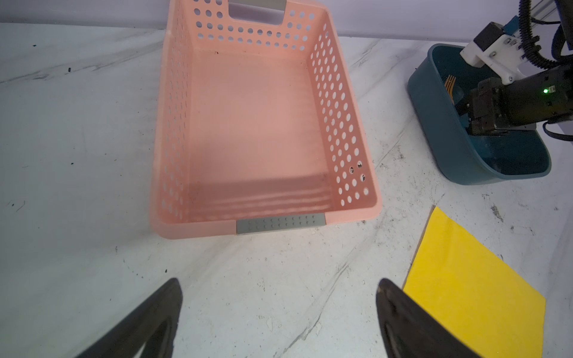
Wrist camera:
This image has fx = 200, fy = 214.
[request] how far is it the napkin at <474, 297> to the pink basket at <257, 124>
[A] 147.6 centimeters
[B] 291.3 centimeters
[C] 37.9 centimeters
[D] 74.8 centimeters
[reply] C
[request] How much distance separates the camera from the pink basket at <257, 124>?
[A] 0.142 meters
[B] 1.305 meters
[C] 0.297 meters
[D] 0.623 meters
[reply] C
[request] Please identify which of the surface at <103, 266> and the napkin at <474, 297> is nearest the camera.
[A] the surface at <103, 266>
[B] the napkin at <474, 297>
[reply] A
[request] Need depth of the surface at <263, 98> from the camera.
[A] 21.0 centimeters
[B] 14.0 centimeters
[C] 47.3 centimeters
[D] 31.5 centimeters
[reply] D
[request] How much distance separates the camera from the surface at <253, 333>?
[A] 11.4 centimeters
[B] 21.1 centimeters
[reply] B
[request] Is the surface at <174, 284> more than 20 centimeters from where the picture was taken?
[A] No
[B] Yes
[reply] A
